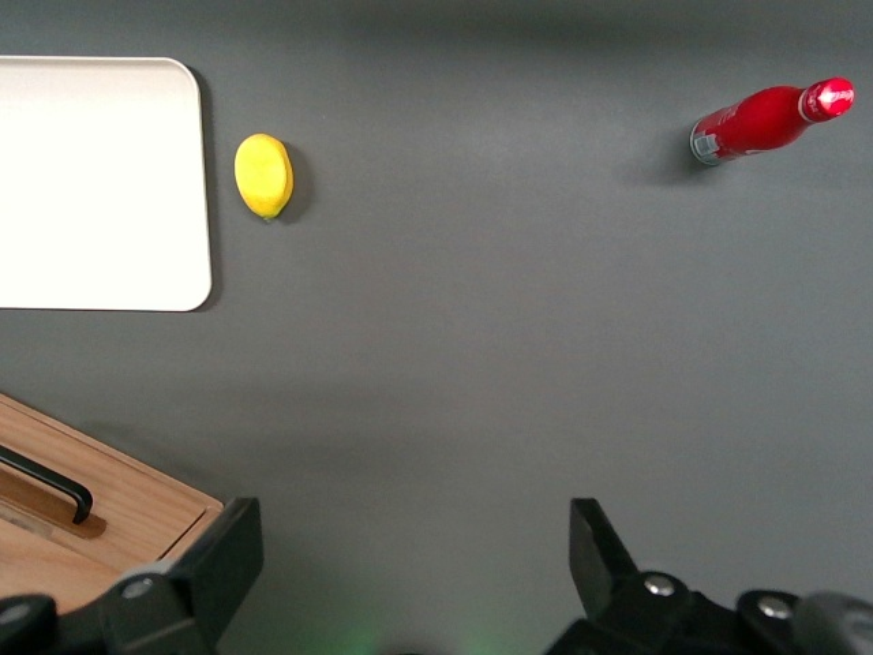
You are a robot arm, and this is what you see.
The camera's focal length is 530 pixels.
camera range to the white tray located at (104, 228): 59 centimeters.
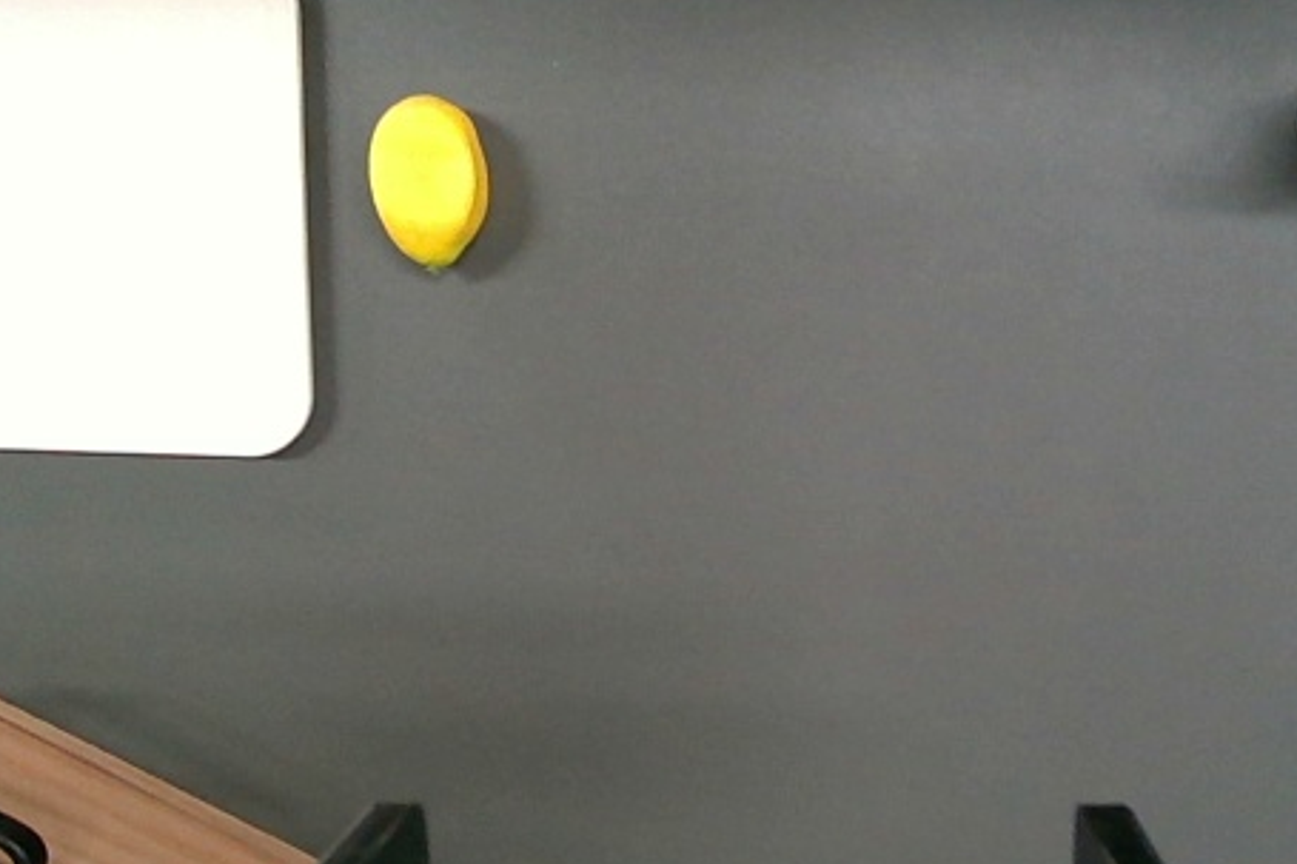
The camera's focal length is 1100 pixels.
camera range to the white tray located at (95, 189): 58 centimeters.
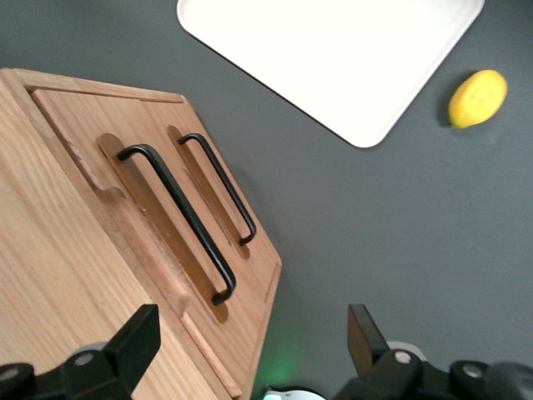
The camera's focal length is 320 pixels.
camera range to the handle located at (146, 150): 28 centimeters.
